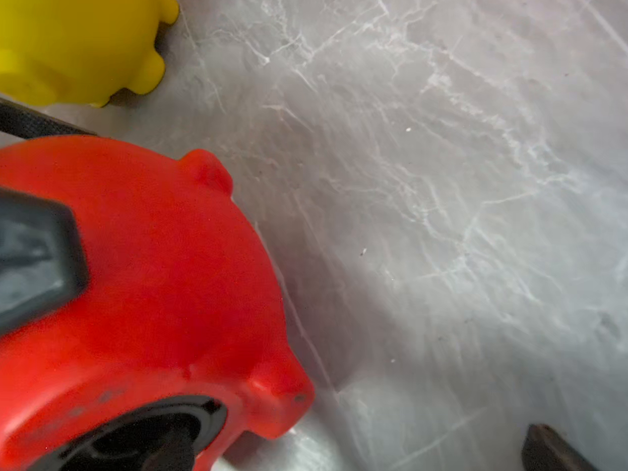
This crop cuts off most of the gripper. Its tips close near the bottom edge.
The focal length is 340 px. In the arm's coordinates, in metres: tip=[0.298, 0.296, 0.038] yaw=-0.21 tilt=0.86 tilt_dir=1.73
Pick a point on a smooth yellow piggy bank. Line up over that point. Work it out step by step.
Smooth yellow piggy bank: pixel (53, 21)
Where the gripper would land: (386, 431)
Gap right in the picture ≈ -0.149 m
Gap up in the picture ≈ 0.170 m
Picture right, in the arm's axes = (cos(yaw), sin(yaw)) = (cos(-0.21), sin(-0.21)) = (0.978, -0.208)
Picture up, in the arm's axes = (-sin(yaw), cos(yaw)) = (0.208, 0.978)
Move = gap right · picture right + gap up · picture up = -0.149 · (0.978, -0.208) + 0.170 · (0.208, 0.978) = (-0.110, 0.197) m
New position = tip + move = (0.298, 0.296) + (-0.110, 0.197) = (0.188, 0.493) m
Distance to move = √((-0.110)² + 0.197²) = 0.226 m
Lined up already (within 0.02 m)? 0.226 ≥ 0.02, so no
